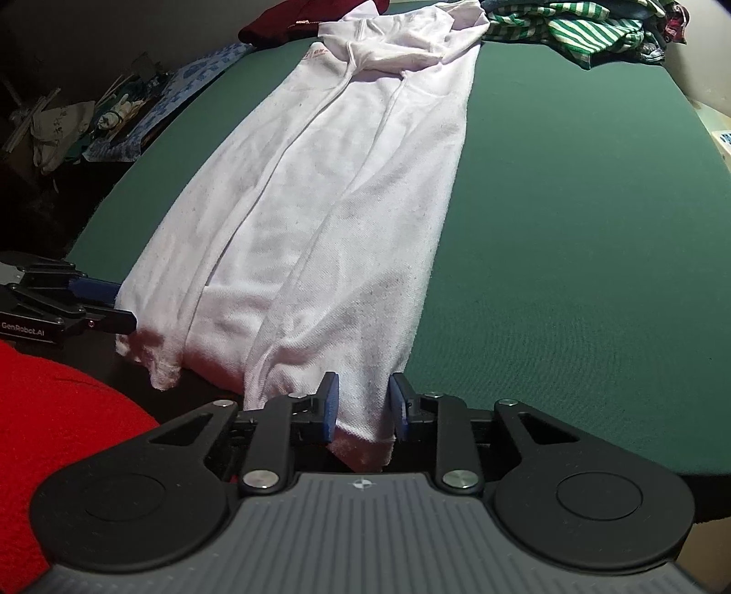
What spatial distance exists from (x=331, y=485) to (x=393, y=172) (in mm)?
216

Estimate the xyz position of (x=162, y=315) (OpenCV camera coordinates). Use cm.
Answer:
(-15.0, 1.4, 22.4)

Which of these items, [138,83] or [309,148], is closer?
[309,148]

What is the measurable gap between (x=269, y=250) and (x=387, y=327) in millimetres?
110

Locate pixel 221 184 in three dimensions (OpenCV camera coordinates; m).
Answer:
(-0.130, -0.103, 0.283)

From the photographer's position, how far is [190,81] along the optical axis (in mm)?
614

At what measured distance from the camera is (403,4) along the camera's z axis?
0.529m

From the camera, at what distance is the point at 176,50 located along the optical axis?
2.560 feet

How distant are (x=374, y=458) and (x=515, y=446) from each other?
0.331 feet

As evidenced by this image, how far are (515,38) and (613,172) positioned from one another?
0.293m

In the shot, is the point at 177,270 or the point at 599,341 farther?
the point at 177,270

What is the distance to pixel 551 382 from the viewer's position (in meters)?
0.150

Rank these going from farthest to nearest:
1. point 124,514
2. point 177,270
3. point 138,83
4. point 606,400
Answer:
1. point 138,83
2. point 177,270
3. point 606,400
4. point 124,514

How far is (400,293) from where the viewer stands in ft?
0.591

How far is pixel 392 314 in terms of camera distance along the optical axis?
6.96 inches

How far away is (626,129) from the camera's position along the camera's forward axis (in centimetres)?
22.1

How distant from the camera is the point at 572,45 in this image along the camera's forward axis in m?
0.281

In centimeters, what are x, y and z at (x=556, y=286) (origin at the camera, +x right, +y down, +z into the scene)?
(11.1, -0.6, 17.4)

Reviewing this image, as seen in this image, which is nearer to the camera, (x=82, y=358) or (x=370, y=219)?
(x=370, y=219)

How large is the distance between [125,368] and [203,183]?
0.183 m

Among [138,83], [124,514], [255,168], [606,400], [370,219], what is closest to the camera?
[124,514]

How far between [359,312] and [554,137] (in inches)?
8.76

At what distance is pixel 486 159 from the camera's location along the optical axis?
23.5 cm
